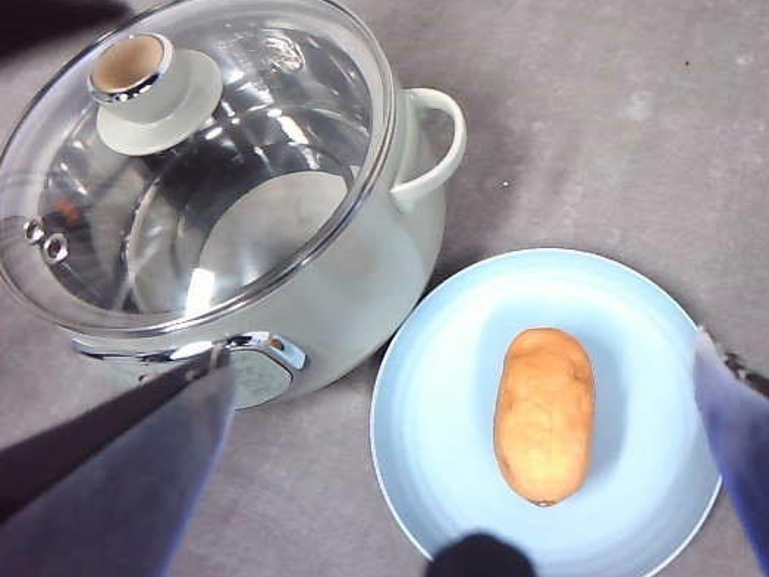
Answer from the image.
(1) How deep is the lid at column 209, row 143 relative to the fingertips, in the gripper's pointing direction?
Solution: 35.7 cm
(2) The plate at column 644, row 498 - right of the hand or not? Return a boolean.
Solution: True
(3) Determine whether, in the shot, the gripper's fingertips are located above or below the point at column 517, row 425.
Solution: Above
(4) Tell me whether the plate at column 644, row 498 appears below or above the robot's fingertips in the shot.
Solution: Below
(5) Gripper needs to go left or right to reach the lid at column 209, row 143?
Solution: Left
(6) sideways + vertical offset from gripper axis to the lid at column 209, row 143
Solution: Left by 18.7 cm, down by 3.9 cm
